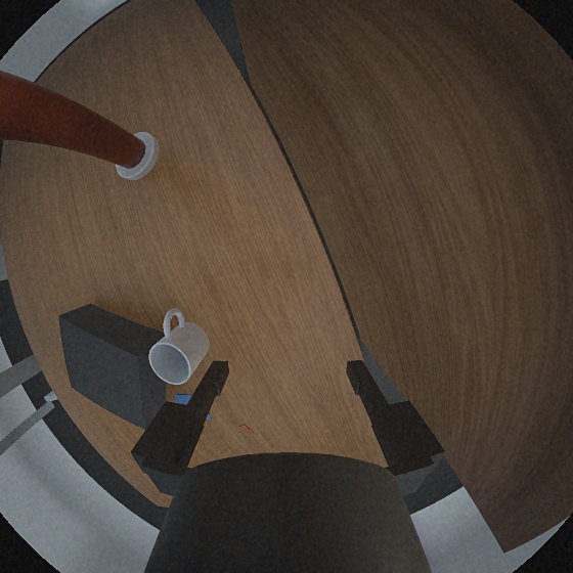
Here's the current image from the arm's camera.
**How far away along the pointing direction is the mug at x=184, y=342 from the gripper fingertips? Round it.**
13cm

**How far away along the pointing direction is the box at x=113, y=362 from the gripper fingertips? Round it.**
9cm

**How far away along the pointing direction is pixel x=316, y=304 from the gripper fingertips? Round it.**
19cm

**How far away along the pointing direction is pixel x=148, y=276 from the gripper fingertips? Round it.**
19cm

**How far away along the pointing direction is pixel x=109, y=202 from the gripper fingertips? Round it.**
19cm

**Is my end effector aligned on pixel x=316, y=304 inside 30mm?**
no

